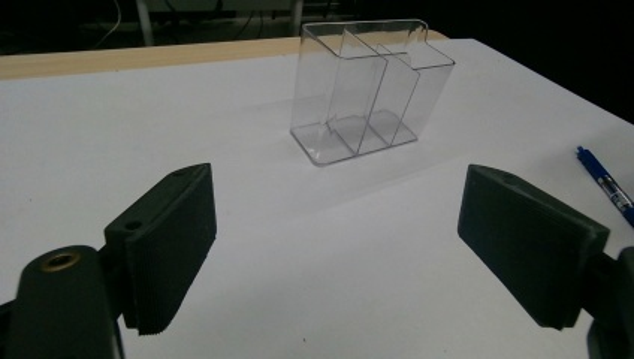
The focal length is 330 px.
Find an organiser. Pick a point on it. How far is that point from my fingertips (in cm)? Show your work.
Where the fingertips would meet: pixel (346, 185), depth ≈ 11.2 cm
Organiser: pixel (367, 90), depth ≈ 25.2 cm
Forward = object depth - fingertip depth = 25.2 - 11.2 = 14.0 cm
Right of the fingertips ≈ 2.9 cm
Down from the fingertips ≈ -7.1 cm
Distance = sqrt(forward^2 + right^2 + down^2) = sqrt(14.0^2 + 2.9^2 + (-7.1)^2) = 16.0 cm
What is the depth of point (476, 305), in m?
0.215
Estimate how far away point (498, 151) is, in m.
0.349
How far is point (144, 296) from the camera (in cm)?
6.7
